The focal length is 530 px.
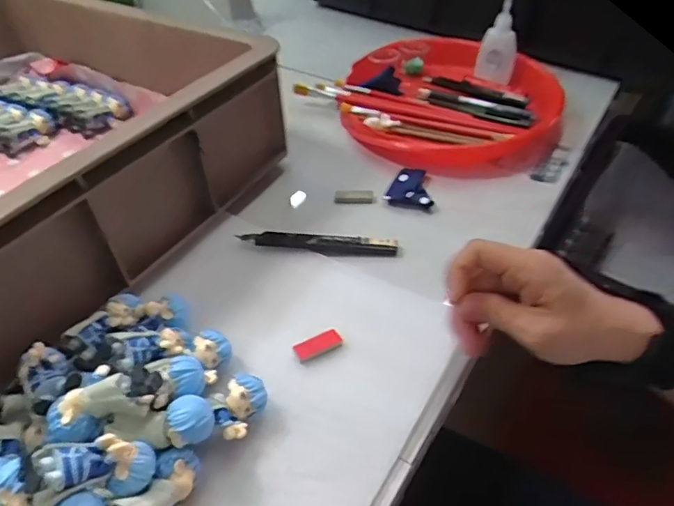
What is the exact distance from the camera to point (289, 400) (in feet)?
1.166

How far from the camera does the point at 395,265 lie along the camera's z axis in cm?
44.8

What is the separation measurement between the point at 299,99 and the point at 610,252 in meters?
0.481

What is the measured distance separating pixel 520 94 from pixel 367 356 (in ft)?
1.268

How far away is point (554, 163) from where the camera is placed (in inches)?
21.30

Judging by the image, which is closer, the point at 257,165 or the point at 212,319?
the point at 212,319

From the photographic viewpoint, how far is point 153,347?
348 millimetres

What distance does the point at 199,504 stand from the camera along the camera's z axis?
1.000ft

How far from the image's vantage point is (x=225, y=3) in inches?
29.87

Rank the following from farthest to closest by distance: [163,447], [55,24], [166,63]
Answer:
[55,24]
[166,63]
[163,447]

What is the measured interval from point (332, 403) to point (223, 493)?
0.287ft

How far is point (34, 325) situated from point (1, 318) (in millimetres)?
22

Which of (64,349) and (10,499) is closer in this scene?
(10,499)

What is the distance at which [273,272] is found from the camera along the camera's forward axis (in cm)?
43.5

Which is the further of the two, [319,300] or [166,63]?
[166,63]

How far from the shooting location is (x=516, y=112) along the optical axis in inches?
22.67

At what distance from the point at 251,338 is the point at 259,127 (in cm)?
23.2

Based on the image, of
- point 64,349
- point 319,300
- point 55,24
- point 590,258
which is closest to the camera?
point 64,349

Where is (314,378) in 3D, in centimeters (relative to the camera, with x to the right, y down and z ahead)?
(-1.6, 8.6, 36.6)

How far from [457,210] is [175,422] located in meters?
0.317

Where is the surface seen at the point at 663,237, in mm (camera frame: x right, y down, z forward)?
(468, -22, 763)

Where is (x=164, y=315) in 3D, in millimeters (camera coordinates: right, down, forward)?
(-122, 44, 378)

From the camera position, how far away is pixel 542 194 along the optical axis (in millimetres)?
514
